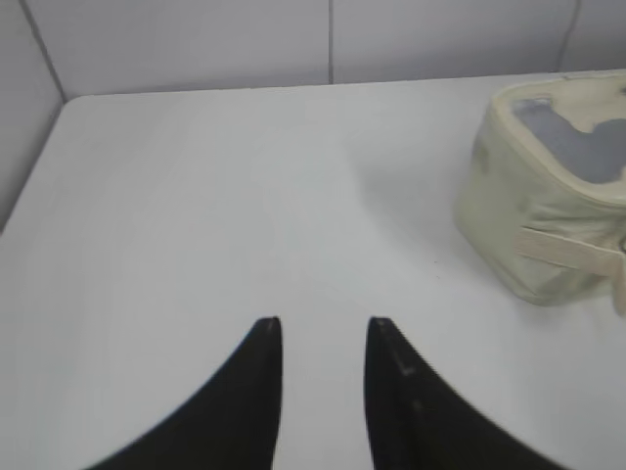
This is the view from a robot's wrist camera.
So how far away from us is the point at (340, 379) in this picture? Approx. 399 millimeters
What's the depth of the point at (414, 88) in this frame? Approx. 707 millimeters
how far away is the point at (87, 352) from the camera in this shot Approx. 427 millimeters
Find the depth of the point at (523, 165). Approx. 380 millimeters
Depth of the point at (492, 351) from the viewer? Approx. 413 millimeters
